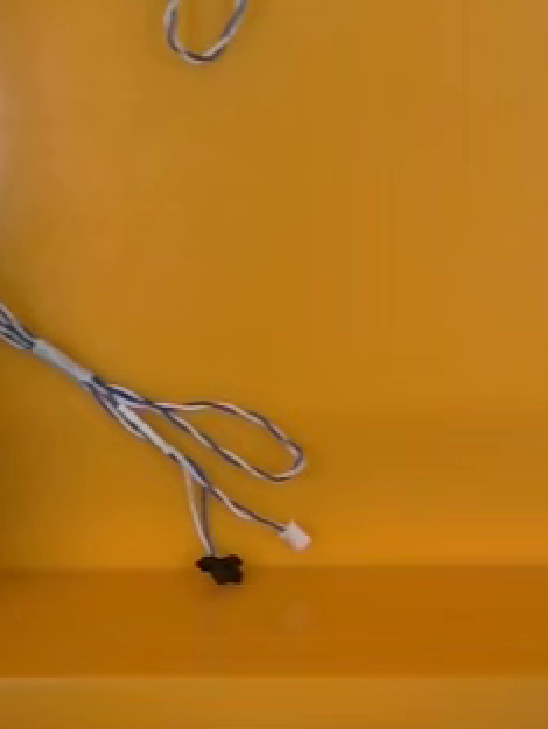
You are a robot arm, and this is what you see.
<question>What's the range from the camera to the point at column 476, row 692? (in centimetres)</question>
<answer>21.8cm.</answer>
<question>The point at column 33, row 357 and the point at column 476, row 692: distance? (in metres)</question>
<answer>0.156m.</answer>
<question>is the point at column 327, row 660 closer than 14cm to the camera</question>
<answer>Nope.</answer>
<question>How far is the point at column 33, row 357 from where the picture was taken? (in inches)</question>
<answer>10.8in.</answer>
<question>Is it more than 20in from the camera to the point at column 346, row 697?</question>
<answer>Nope.</answer>
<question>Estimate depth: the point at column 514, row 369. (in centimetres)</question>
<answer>27.1cm.</answer>
